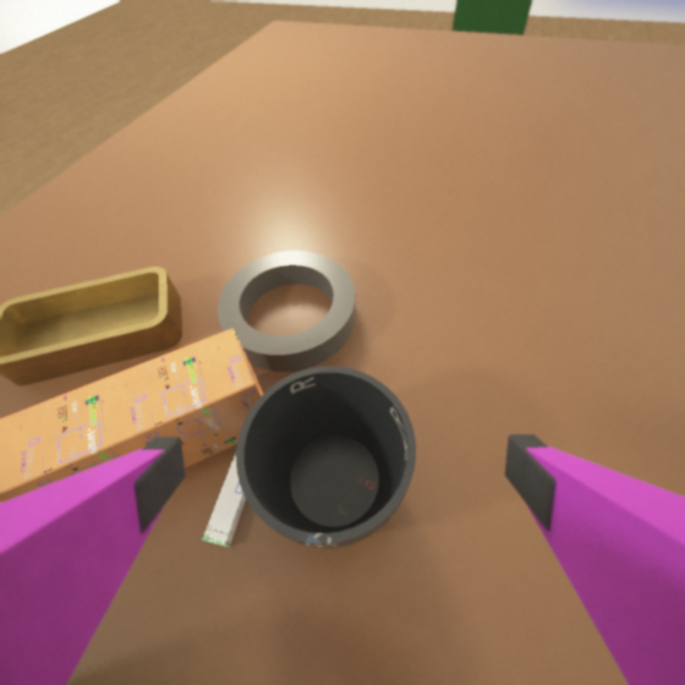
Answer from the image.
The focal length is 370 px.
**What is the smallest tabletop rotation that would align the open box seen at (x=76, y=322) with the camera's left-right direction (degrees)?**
16

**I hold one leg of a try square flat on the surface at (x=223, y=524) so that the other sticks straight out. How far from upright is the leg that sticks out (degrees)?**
0

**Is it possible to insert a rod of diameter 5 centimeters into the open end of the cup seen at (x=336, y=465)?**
Yes.

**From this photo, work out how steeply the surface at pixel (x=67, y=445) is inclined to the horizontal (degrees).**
0

